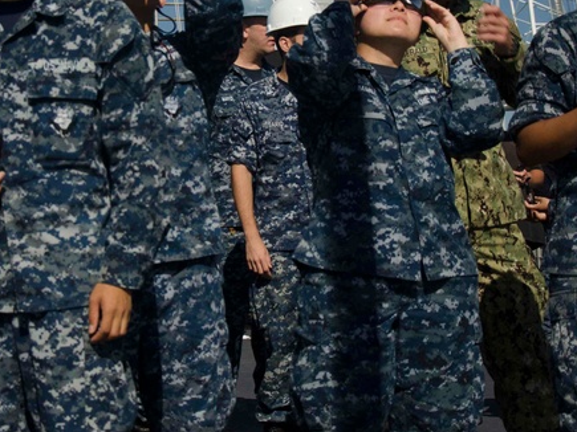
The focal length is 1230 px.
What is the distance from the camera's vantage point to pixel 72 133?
10.4 feet

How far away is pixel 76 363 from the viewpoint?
123 inches

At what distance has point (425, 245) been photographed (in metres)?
3.96

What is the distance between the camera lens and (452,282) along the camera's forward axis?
157 inches

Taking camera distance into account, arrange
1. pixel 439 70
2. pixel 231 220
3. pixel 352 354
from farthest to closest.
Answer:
pixel 231 220 > pixel 439 70 > pixel 352 354

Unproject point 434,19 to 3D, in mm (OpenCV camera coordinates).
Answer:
(486, -656, 4094)

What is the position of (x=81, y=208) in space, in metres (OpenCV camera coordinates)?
(-0.54, -0.02, 3.18)

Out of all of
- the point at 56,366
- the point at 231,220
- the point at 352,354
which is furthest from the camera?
the point at 231,220

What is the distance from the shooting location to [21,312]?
3.10m

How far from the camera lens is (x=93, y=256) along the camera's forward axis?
3.17m

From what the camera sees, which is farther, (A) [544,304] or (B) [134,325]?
(A) [544,304]

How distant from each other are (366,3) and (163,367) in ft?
4.58

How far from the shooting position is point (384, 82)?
13.4ft

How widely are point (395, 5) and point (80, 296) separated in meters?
1.58

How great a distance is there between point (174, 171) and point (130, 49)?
379mm

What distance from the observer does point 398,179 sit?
401 centimetres

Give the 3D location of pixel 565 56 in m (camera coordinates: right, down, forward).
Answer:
(0.91, -0.52, 4.05)

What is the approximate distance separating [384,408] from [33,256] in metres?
1.36

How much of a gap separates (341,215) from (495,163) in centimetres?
115

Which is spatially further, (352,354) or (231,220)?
(231,220)

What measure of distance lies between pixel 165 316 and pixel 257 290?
238 centimetres

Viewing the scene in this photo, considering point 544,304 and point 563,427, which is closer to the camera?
point 563,427

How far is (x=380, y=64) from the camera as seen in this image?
13.6ft
